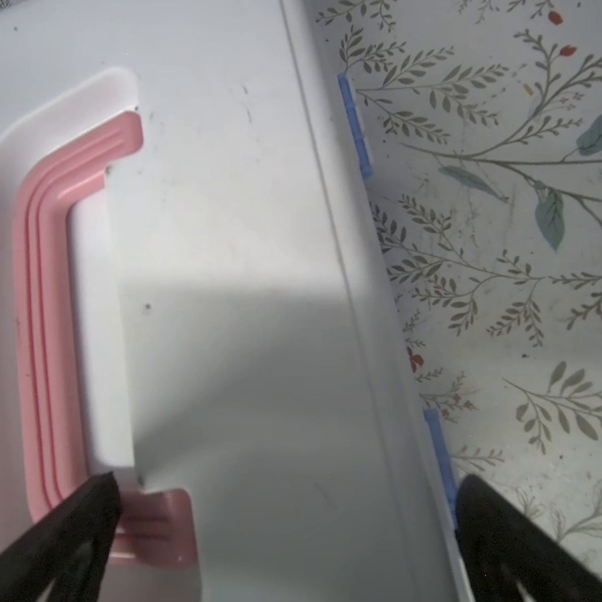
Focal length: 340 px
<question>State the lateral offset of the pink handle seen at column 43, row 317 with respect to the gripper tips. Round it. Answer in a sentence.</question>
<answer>To be in line with the pink handle seen at column 43, row 317, the fingertips should slide 8 cm left.</answer>
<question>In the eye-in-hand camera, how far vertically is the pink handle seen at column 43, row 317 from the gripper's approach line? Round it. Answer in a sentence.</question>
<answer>In the tool frame, the up-or-down offset from the tool line to the pink handle seen at column 43, row 317 is 3 cm up.</answer>
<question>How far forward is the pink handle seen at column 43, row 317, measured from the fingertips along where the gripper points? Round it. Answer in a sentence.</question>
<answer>The remaining forward travel before the fingers are even with the pink handle seen at column 43, row 317 is 4 cm.</answer>
